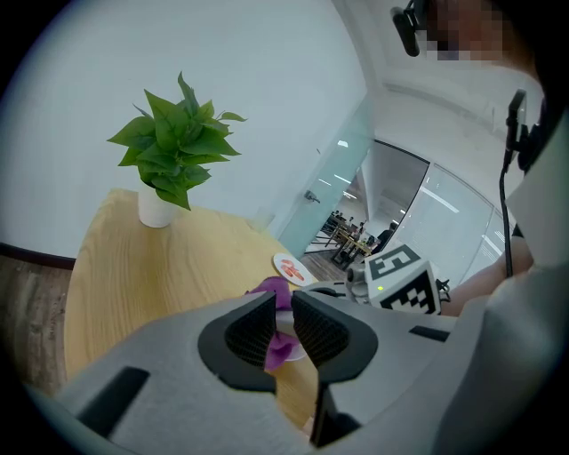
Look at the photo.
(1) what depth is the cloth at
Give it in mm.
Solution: 161 mm
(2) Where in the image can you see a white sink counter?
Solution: I can't spot any white sink counter.
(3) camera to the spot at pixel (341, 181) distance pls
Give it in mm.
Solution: 1582 mm
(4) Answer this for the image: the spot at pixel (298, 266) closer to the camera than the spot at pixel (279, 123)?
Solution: Yep
